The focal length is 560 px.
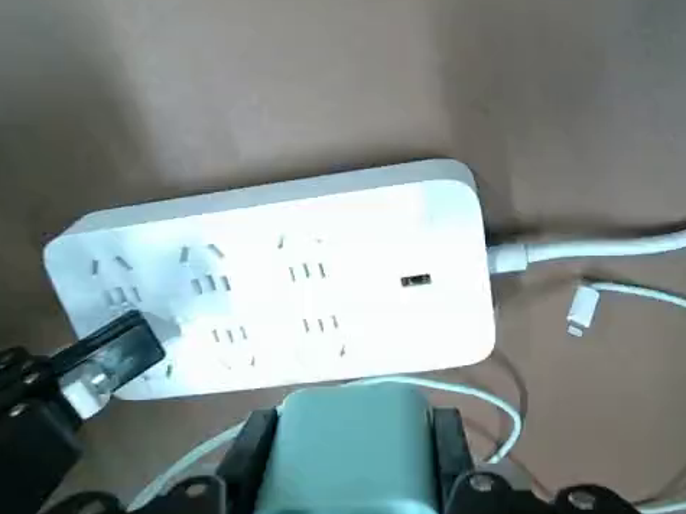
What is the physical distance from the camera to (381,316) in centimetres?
23.6

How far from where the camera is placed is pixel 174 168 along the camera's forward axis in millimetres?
246

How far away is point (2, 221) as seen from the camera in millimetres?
267

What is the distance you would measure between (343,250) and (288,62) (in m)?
0.078

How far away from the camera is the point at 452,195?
0.685ft

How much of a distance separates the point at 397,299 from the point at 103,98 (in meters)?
0.147

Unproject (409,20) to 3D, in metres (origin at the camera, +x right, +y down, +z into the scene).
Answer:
(0.025, -0.090, 0.209)

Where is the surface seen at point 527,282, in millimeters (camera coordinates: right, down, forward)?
(85, 12, 253)

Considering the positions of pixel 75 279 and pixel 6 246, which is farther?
pixel 6 246

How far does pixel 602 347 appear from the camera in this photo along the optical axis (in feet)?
0.868

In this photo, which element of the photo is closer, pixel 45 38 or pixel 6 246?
pixel 45 38

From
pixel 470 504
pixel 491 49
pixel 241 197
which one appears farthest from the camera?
pixel 241 197

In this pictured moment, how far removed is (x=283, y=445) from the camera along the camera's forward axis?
5.31 inches

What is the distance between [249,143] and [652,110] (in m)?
0.166

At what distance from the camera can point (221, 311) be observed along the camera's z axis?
9.60 inches

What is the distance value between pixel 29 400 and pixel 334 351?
11.4cm

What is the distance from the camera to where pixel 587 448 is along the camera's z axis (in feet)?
0.962

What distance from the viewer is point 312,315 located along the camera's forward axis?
23.9 centimetres

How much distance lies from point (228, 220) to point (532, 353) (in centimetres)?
15.8

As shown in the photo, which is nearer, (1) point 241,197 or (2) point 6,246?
(1) point 241,197

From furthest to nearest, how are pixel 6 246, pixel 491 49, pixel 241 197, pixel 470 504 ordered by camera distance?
pixel 6 246 → pixel 241 197 → pixel 491 49 → pixel 470 504

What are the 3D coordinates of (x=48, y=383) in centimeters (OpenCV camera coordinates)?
(-10.9, 4.7, 21.9)

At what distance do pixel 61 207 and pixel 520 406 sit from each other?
24.1cm
